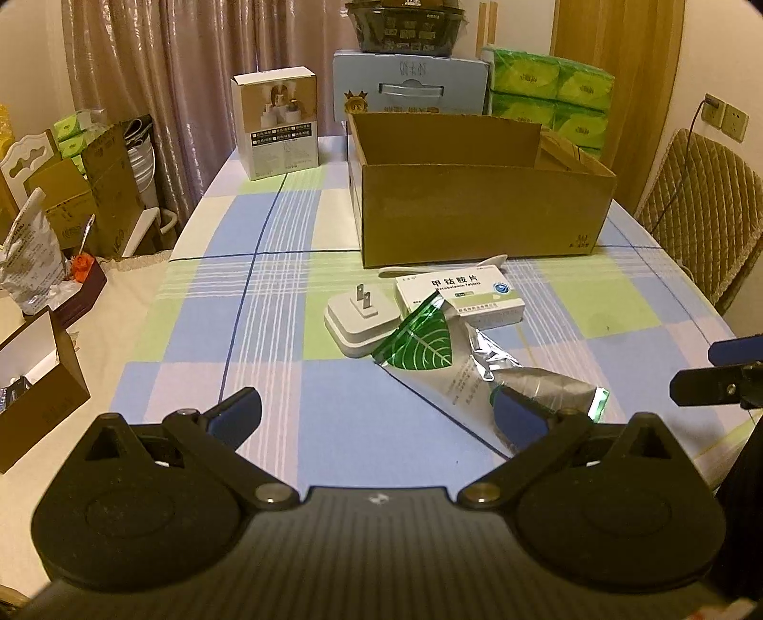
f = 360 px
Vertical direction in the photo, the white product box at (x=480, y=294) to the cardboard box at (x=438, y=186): up.
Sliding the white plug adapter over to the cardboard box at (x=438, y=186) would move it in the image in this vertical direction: up.
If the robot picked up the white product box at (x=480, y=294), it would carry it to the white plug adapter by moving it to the left in the frame.
